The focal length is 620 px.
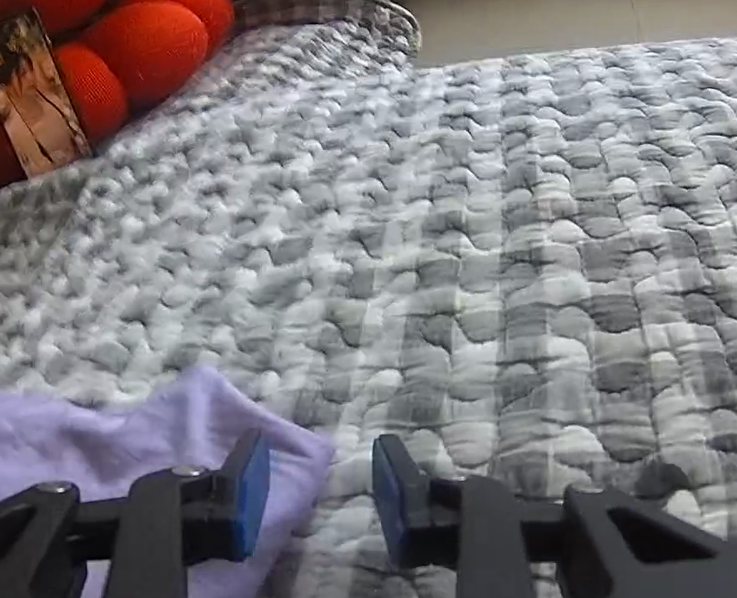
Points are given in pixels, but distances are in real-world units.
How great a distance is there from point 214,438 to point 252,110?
0.842 feet

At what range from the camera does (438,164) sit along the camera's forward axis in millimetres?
283

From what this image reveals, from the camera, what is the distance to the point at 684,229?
0.207 meters

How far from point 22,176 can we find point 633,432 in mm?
521

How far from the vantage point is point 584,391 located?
0.172 m

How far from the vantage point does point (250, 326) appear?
0.777 feet

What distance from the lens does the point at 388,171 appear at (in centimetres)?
29.2

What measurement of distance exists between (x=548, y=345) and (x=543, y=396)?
0.020m

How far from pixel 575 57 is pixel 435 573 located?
1.002 feet

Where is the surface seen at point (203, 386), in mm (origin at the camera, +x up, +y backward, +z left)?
(-27, -188, 51)

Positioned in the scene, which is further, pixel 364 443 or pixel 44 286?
pixel 44 286

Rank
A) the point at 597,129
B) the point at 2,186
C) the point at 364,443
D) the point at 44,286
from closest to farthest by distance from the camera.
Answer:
the point at 364,443, the point at 597,129, the point at 44,286, the point at 2,186

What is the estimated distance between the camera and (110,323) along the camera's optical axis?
0.844ft

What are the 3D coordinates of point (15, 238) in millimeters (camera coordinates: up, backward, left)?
(44, -399, 255)

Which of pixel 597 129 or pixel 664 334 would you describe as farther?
pixel 597 129

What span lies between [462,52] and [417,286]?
50.64 inches

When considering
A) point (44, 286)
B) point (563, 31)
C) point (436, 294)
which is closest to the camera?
point (436, 294)

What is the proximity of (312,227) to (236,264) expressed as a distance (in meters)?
0.037

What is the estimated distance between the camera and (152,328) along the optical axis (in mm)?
250

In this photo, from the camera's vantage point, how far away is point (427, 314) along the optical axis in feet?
0.710

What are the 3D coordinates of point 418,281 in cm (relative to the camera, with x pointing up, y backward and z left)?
(0.7, -23.0, -1.8)

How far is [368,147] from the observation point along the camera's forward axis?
1.025ft

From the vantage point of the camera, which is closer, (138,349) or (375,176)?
(138,349)
